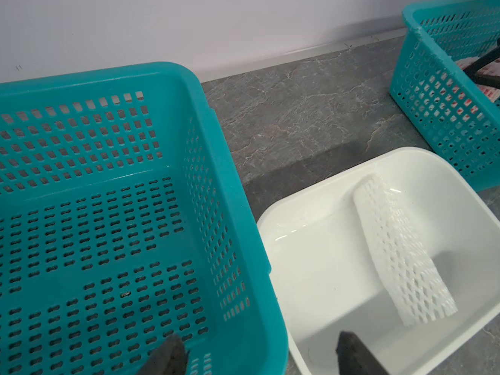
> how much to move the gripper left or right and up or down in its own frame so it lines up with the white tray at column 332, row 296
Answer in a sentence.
Go 81 millimeters to the right and 115 millimeters down.
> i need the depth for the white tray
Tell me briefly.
Around 269 millimeters.
